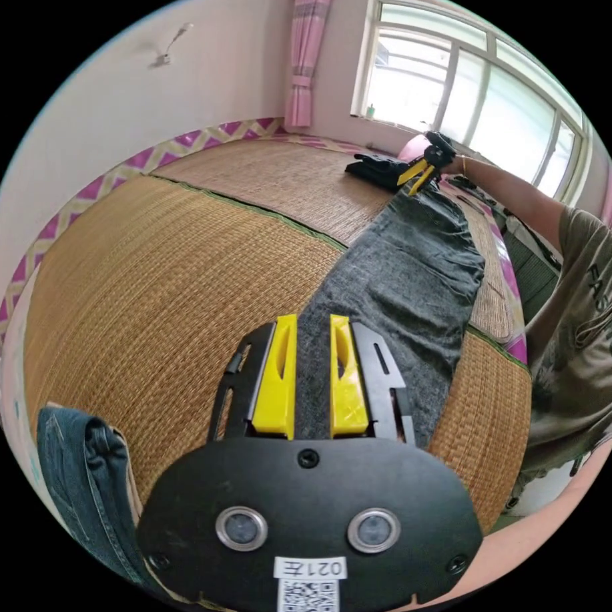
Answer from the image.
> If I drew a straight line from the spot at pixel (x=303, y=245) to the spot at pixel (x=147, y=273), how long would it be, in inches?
12.1 in
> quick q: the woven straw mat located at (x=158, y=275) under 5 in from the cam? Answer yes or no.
No
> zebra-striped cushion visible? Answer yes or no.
No
